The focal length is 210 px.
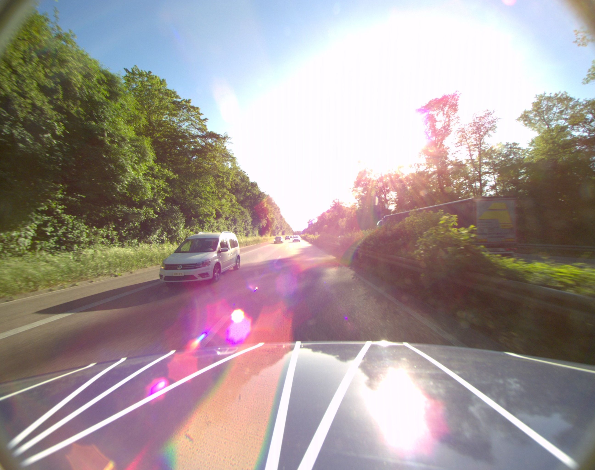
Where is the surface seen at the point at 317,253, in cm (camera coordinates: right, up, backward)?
(164, -142, -1805)

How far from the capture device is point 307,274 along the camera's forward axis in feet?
28.8

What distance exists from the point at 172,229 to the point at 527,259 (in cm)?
2497

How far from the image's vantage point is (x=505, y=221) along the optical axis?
10951 mm

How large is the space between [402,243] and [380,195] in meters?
55.9

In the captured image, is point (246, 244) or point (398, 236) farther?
point (246, 244)

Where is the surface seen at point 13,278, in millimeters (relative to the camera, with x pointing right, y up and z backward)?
(-8511, -1234, -6245)

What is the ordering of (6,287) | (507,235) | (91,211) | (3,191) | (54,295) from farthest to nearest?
1. (91,211)
2. (507,235)
3. (3,191)
4. (54,295)
5. (6,287)

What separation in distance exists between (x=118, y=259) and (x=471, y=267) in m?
13.5

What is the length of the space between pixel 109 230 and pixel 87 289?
7.44 meters

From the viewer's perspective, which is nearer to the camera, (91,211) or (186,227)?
(91,211)

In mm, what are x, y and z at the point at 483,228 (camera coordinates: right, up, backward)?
(10923, 557, -12352)

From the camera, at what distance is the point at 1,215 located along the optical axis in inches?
302

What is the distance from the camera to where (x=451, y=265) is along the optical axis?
390 centimetres

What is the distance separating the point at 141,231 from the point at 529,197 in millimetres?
25315

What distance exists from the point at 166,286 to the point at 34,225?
6570 millimetres

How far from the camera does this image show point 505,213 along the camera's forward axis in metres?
11.1

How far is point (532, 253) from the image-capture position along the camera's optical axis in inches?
445

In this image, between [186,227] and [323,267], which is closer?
[323,267]

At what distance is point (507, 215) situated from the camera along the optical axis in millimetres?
11042

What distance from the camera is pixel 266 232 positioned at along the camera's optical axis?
79232 millimetres

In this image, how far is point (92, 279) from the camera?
8305 millimetres

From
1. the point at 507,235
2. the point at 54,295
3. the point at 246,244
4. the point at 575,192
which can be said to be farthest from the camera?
the point at 246,244
